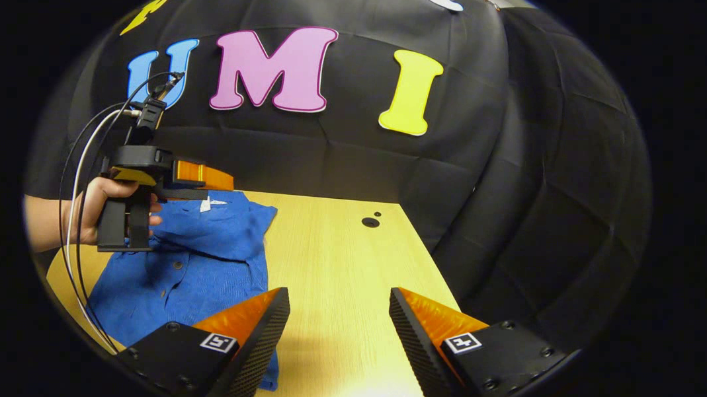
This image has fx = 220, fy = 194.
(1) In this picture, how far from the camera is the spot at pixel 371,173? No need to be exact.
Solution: Around 71 cm.
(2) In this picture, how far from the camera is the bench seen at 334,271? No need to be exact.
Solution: Around 43 cm.
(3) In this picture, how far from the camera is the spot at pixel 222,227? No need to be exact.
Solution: Around 46 cm.
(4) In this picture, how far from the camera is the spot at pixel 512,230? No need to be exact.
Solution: Around 64 cm.
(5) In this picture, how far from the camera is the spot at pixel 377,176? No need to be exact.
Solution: Around 72 cm.
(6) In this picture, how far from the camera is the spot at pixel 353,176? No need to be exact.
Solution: Around 71 cm.
